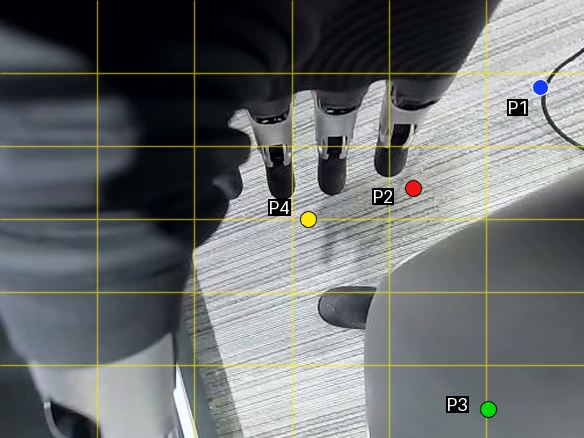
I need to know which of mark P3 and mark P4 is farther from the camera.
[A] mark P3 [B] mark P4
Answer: [B] mark P4
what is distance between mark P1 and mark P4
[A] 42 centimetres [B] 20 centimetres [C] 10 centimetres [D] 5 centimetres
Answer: [A] 42 centimetres
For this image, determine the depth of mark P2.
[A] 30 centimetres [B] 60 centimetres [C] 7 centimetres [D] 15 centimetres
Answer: [B] 60 centimetres
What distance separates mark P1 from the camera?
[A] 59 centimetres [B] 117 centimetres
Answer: [A] 59 centimetres
